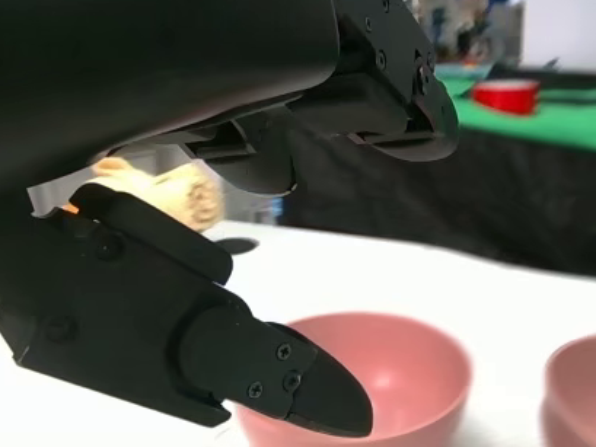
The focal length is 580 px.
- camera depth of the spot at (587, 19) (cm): 174
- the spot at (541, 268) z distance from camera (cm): 77
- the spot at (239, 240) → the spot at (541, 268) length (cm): 43
